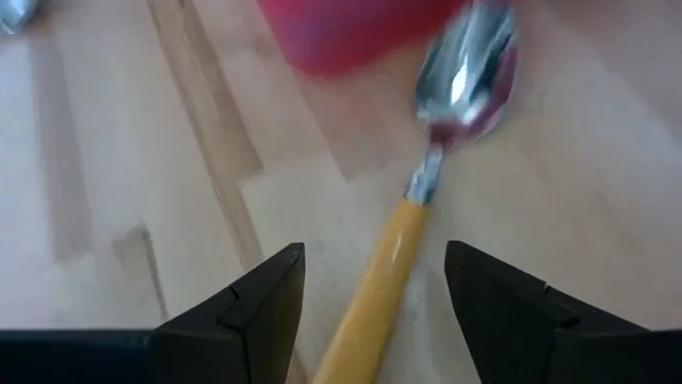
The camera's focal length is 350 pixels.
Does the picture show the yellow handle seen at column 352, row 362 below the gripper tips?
Yes.
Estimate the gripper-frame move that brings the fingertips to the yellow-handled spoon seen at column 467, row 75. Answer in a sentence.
It's 40 mm to the right, 53 mm up and 51 mm forward in the gripper's frame.
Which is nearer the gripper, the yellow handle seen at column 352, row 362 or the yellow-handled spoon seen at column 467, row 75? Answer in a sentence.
The yellow handle is nearest.
